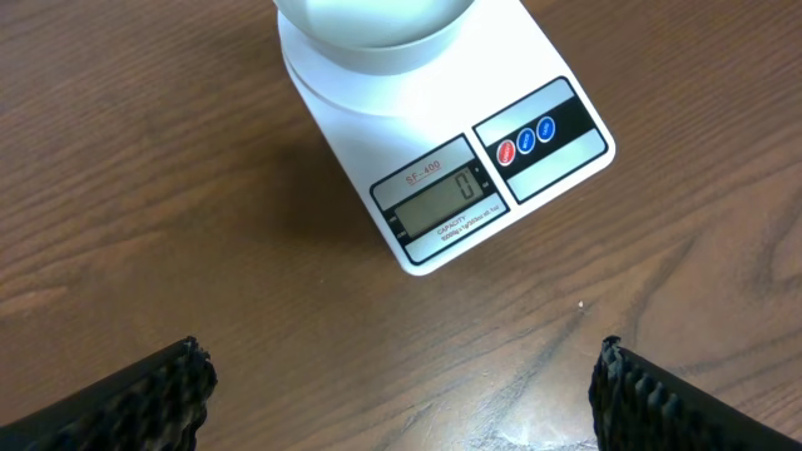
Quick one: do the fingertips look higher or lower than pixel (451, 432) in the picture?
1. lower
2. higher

2.

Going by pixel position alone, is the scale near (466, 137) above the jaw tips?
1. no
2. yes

2.

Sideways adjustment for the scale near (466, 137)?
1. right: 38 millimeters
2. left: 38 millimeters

1.

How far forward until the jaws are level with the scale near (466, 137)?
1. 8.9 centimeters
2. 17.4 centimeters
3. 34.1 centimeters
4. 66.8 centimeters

2.

